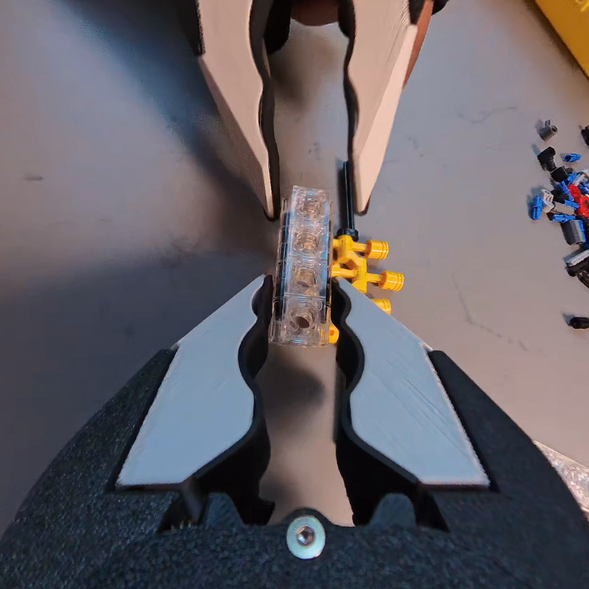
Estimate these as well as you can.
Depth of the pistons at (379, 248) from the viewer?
6.9 in
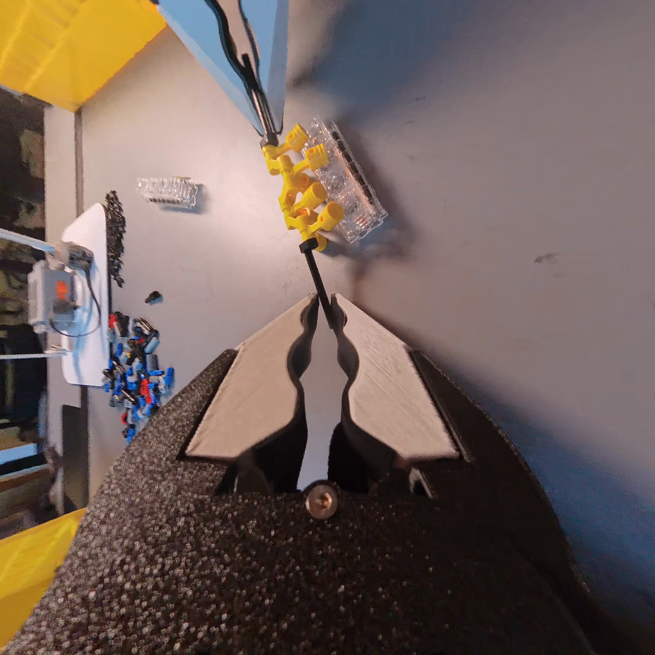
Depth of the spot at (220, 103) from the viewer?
8.7 in
